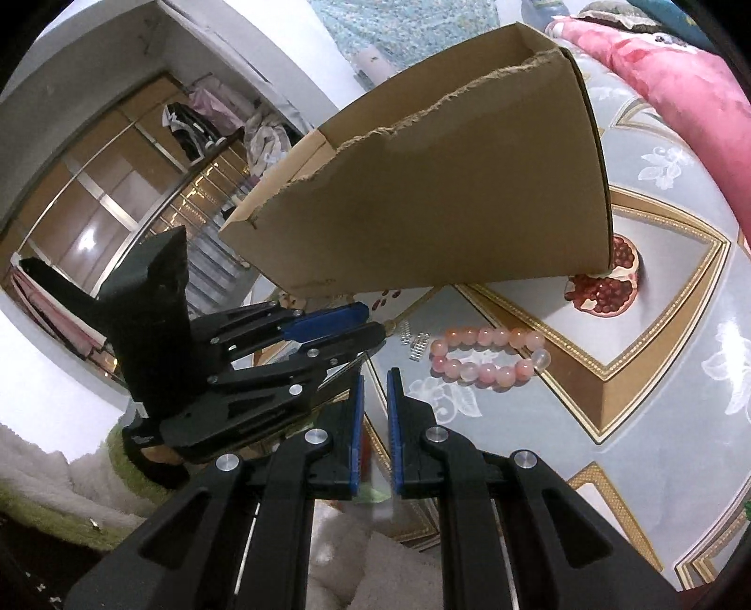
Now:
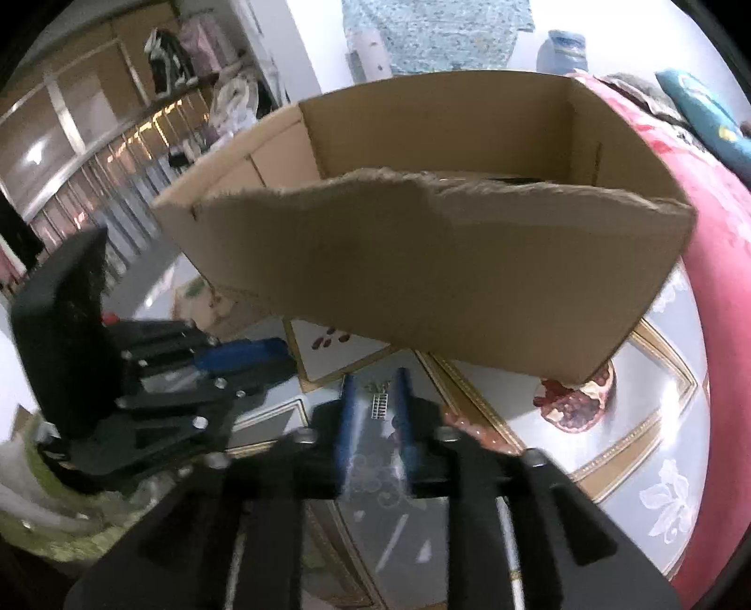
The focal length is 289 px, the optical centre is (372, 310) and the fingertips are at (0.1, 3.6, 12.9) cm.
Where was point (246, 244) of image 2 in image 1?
[297, 232]
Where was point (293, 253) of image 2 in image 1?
[331, 224]
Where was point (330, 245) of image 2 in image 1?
[351, 206]
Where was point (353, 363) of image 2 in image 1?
[405, 310]
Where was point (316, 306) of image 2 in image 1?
[367, 274]
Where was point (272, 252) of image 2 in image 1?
[317, 231]
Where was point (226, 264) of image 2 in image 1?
[290, 261]
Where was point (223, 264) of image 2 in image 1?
[288, 261]
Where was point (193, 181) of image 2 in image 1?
[247, 207]
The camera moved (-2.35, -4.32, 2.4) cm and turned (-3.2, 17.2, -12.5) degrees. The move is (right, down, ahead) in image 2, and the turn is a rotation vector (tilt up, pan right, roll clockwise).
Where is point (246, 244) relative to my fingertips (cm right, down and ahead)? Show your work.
Same point in image 1: (297, 232)
Lens distortion: small
Without the rotation = (297, 232) rotated by (3.2, -17.2, 12.5) degrees = (216, 176)
Disparity in y = 176 - 244 = -68 px
Pixels from centre = 176 - 310 = -134 px
Depth = (focal length * move down - pixels from centre * move ahead) / disparity = (289 * (-4.32) - (-134) * 2.4) / (-68) = (-1248.48 - (-321.6)) / (-68) = -926.88 / (-68) = 13.6 cm
Right of the camera ~ -6.5 cm
Down from the camera ~ -3.4 cm
Offset = (right, down, depth) - fingertips = (-6.5, -3.4, 13.6) - (0.1, 3.6, 12.9) = (-6.6, -7.0, 0.7) cm
If I closed now, would that point be between the fingertips? no
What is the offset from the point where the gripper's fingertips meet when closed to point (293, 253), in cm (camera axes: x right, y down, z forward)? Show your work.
Same point in image 1: (331, 224)
Lens distortion: small
Without the rotation = (331, 224) rotated by (3.2, -17.2, 12.5) degrees = (259, 180)
Disparity in y = 180 - 253 = -73 px
Pixels from centre = 180 - 310 = -130 px
Depth = (focal length * move down - pixels from centre * move ahead) / disparity = (289 * (-4.32) - (-130) * 2.4) / (-73) = (-1248.48 - (-312)) / (-73) = -936.48 / (-73) = 12.8 cm
Right of the camera = (x - centre x) * depth / focal length = (293 - 372) * 12.8 / 289 = -3.5 cm
Down from the camera = (y - centre y) * depth / focal length = (253 - 310) * 12.8 / 289 = -2.5 cm
Offset = (right, down, depth) - fingertips = (-3.5, -2.5, 12.8) - (0.1, 3.6, 12.9) = (-3.6, -6.1, -0.1) cm
If I closed now, would that point be between the fingertips? no
